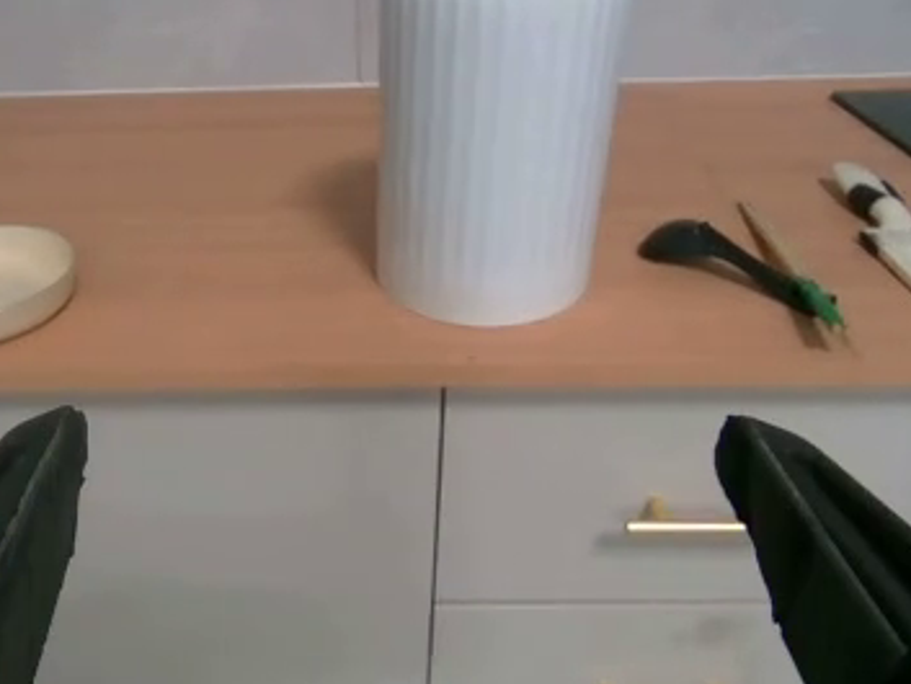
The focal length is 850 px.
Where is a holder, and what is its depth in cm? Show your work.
Position in the image: (499, 150)
Endpoints: (380, 161), (607, 161)
Size in the image = 607 − 380 = 227 px
Real size ≈ 12.2 cm
Distance from the camera = focal length × real size ÷ size in the image = 850 × 12.2 ÷ 227 = 45.7 cm
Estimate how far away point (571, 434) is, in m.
0.512
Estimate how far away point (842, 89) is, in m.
0.861
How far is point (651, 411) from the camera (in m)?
0.499
